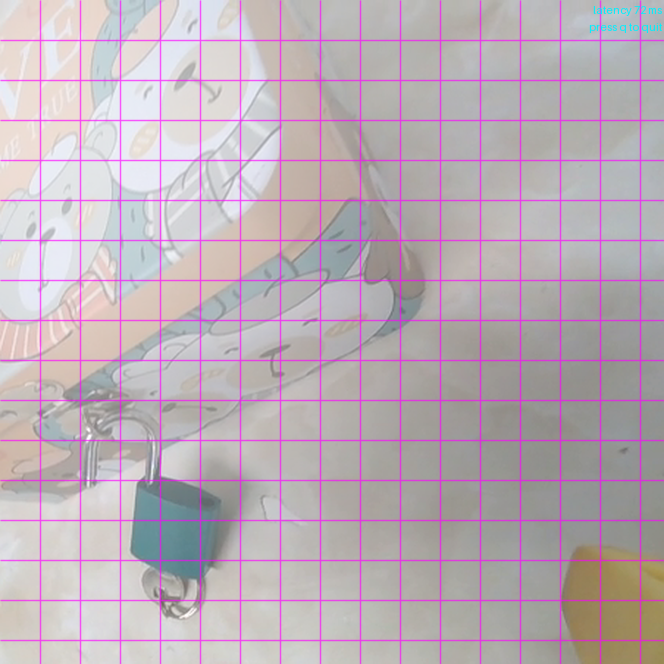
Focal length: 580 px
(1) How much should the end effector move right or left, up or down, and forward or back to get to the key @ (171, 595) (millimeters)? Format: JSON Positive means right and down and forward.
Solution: {"right_mm": -33, "down_mm": 70, "forward_mm": 59}
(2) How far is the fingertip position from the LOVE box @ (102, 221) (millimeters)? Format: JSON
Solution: {"answer_mm": 79}
